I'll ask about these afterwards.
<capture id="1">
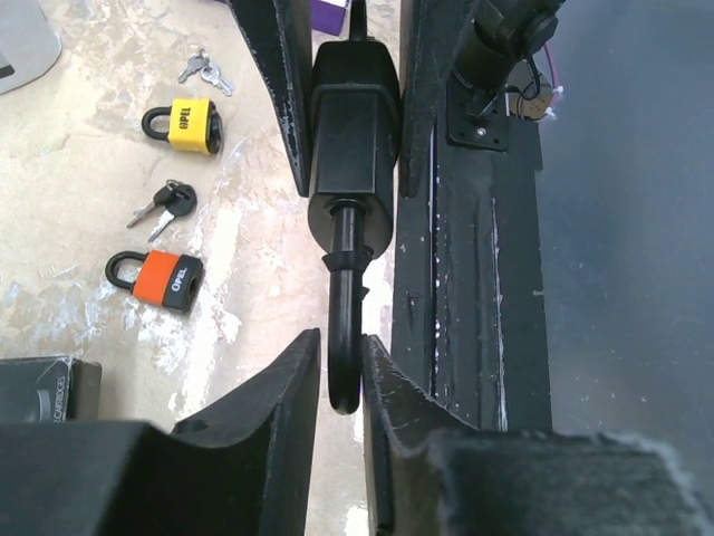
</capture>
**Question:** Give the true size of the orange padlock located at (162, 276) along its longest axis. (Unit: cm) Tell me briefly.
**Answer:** Around 7.5 cm, longest side.

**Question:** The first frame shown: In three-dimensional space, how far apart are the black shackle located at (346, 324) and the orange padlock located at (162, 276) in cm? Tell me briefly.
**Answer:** The distance is about 28.0 cm.

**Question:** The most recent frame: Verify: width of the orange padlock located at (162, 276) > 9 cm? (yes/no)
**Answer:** no

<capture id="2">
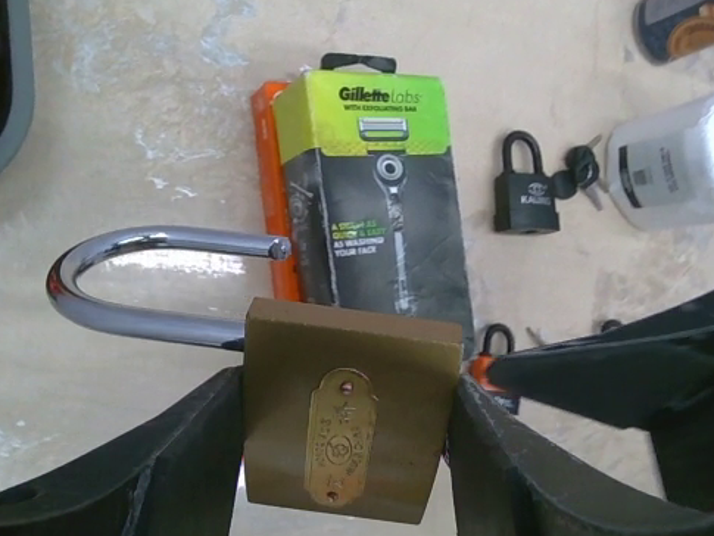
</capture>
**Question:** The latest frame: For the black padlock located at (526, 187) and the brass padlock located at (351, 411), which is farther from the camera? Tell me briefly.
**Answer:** I'd go with the black padlock.

